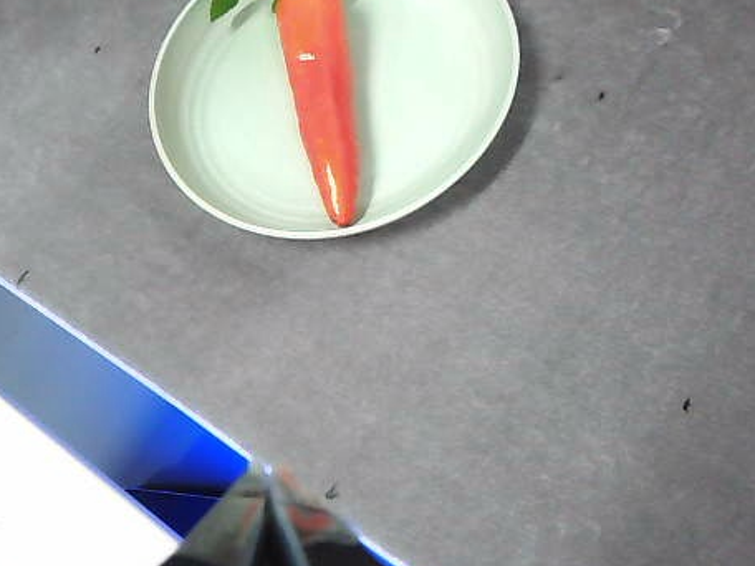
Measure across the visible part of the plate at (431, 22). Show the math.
Actual span: about 19.5 cm
Edges: (149, 92), (512, 92)
Span in pixels = 512 - 149 = 363 px
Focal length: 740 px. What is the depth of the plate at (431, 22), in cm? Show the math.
Distance = focal length * actual span / span in pixels = 740 * 19.5 / 363 = 39.8 cm
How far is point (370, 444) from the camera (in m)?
0.355
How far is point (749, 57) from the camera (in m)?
0.371
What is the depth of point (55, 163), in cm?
45.1
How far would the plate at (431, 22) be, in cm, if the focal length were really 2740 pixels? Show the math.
Distance = focal length * actual span / span in pixels = 2740 * 19.5 / 363 = 147.2 cm
